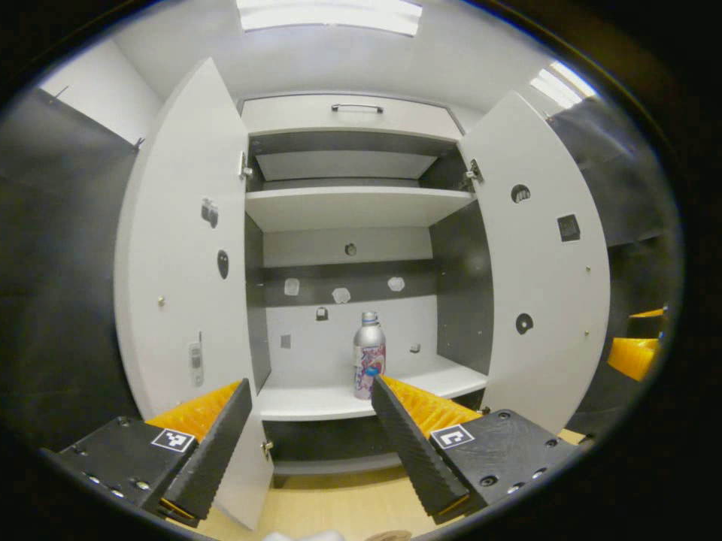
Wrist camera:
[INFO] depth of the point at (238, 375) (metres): 0.259
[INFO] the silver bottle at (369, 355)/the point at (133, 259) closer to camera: point at (133, 259)
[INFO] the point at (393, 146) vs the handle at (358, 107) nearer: handle at (358, 107)
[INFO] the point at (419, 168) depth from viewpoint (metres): 0.594
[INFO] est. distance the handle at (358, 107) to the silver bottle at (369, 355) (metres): 0.556
